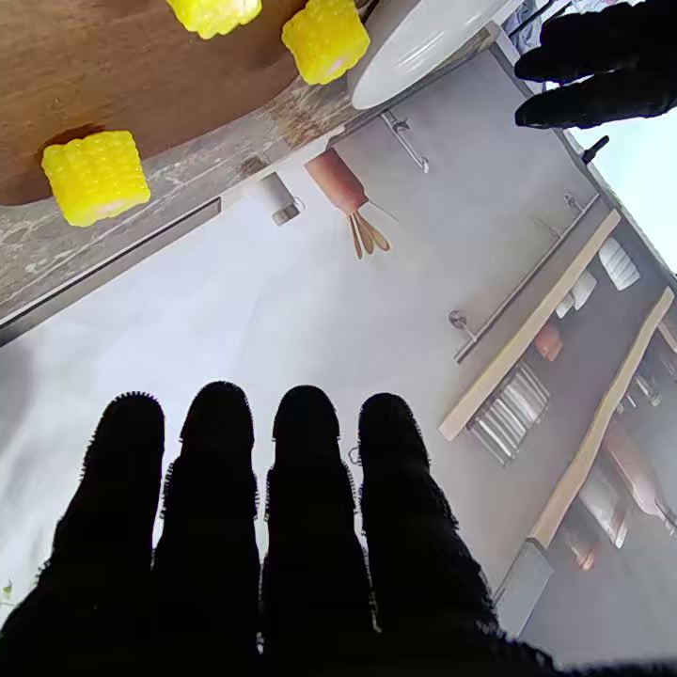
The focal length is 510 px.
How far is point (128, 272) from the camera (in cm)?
62.4
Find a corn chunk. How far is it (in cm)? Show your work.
Pixel: (89, 165)
Endpoints: (53, 190), (140, 163)
Size in pixels = sqrt((140 - 53)**2 + (190 - 163)**2) = 91 px
Actual size ~ 4.4 cm
Distance from the camera = focal length * actual size / size in pixels = 510 * 4.4 / 91 = 24.7 cm
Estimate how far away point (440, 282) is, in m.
0.80
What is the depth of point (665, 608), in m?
0.77
